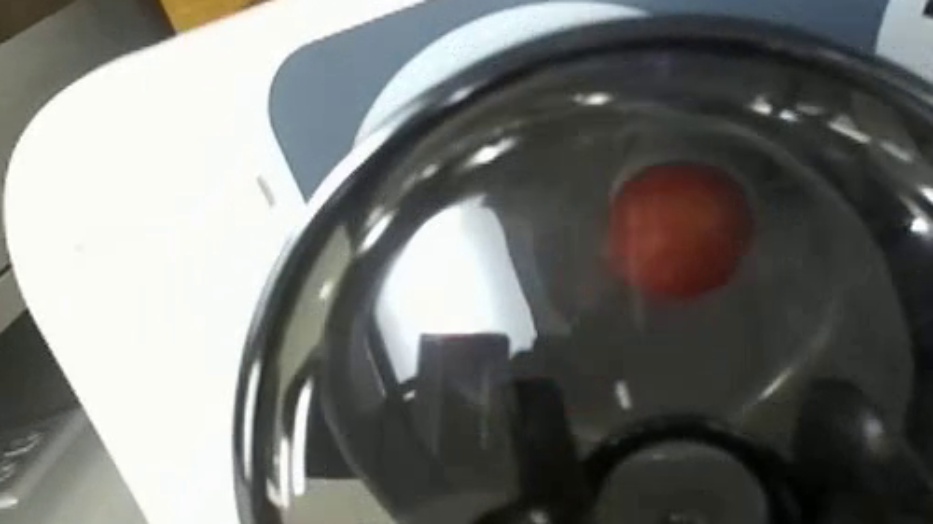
Query: Set the gripper width for the red ball at pixel (680, 209): how wide is it?
Result: 1.8 centimeters
